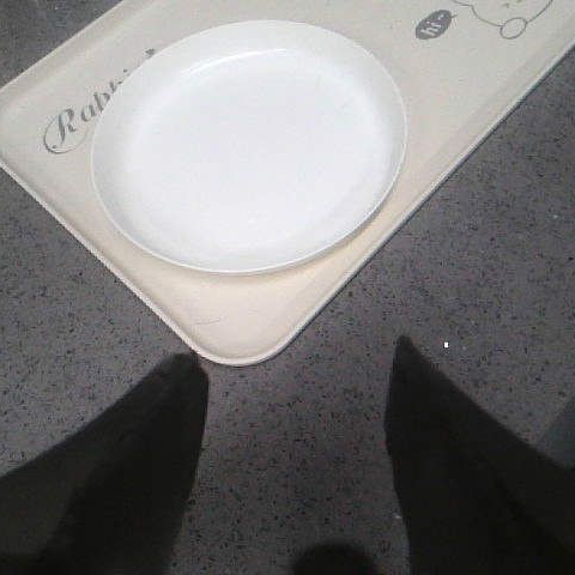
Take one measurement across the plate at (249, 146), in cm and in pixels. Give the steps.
True size ≈ 18.4 cm
Edge pixels: (92, 173), (405, 121)
Size in the image = √((405 − 92)² + (173 − 121)²) = 317 px
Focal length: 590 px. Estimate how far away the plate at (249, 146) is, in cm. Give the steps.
Depth = focal length × true size ÷ size in the image = 590 × 18.4 ÷ 317 = 34.2 cm
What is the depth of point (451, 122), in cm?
35.5
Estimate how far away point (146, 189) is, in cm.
34.9
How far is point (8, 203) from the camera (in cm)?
36.0
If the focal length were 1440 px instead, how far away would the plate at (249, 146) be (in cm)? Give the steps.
Depth = focal length × true size ÷ size in the image = 1440 × 18.4 ÷ 317 = 83.6 cm
